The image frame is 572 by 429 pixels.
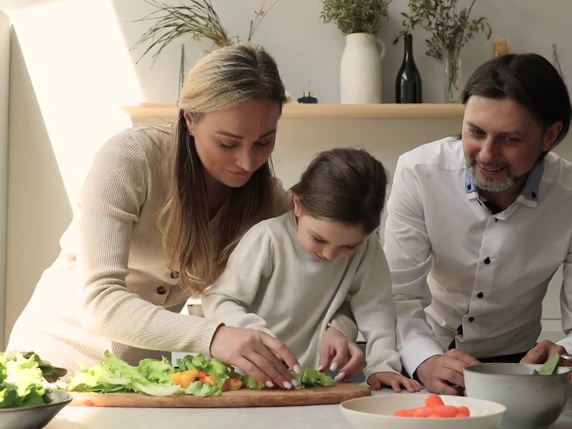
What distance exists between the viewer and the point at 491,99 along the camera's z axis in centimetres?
187

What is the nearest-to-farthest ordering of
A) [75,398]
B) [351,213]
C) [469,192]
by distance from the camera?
1. [75,398]
2. [351,213]
3. [469,192]

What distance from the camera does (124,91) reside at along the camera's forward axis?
336cm

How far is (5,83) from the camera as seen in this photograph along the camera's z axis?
332 cm

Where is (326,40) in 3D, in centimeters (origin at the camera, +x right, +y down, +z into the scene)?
(17, -74, 337)

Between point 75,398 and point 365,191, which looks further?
point 365,191

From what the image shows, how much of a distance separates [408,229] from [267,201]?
414 millimetres

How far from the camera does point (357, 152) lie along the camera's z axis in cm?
184

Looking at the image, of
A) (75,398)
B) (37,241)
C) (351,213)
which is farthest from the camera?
(37,241)

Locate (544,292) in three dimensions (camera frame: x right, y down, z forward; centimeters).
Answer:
(70, 21, 216)

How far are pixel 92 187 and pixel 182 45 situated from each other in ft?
6.19

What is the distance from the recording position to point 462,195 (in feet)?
6.81

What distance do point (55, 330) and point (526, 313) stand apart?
1228mm

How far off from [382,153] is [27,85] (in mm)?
1532

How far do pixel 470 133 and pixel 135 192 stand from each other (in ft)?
2.68

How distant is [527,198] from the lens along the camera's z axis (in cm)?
204

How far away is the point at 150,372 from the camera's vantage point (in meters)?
1.39

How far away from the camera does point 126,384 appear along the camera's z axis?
4.33 ft

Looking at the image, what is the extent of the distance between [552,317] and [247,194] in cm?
190

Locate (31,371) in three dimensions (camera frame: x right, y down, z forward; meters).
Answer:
(-0.32, 0.20, 1.00)

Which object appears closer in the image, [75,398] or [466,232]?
[75,398]

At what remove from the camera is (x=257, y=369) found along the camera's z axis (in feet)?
4.55

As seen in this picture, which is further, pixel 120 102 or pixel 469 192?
pixel 120 102
